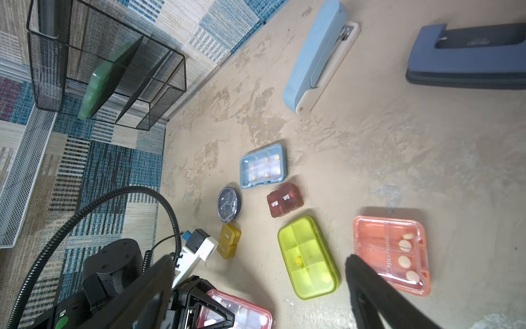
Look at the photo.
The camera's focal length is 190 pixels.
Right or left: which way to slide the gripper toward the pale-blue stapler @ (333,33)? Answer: right
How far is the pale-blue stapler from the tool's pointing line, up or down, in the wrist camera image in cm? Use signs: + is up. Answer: 12.5
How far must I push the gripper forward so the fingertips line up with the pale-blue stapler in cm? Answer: 25.8
